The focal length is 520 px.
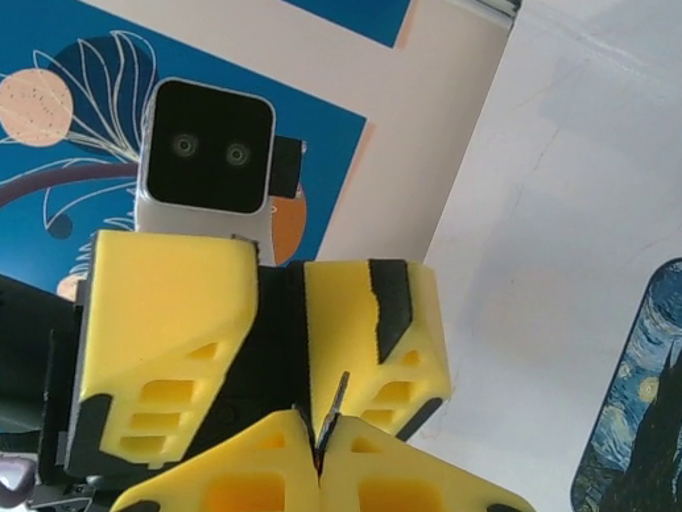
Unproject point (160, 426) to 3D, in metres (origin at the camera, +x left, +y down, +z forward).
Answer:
(0.039, 0.037, 0.110)

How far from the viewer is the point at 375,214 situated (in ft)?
2.587

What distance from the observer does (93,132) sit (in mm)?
695

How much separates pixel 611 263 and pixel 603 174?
8.5 centimetres

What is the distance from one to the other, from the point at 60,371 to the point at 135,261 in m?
0.072

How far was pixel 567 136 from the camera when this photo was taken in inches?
19.45

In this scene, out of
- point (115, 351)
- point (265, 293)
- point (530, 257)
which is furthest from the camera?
point (530, 257)

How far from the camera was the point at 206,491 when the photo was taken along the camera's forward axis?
6.7cm

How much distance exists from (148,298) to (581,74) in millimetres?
528

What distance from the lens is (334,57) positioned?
0.755m

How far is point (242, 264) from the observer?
9.1 centimetres

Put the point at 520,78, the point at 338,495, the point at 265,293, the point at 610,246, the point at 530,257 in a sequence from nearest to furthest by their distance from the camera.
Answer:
the point at 338,495, the point at 265,293, the point at 610,246, the point at 530,257, the point at 520,78

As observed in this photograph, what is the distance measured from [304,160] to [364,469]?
0.711m

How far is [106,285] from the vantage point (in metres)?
0.096

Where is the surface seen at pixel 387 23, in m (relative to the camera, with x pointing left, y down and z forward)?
(-0.067, -0.343, 0.766)

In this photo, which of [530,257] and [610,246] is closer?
[610,246]

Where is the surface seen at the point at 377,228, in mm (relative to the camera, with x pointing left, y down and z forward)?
(-55, -41, 791)

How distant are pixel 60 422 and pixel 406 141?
0.704 meters

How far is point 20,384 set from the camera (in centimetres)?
19.5

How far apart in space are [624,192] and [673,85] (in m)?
0.083

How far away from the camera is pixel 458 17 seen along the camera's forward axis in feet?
2.578

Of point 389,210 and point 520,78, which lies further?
point 389,210

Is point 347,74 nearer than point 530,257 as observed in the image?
No
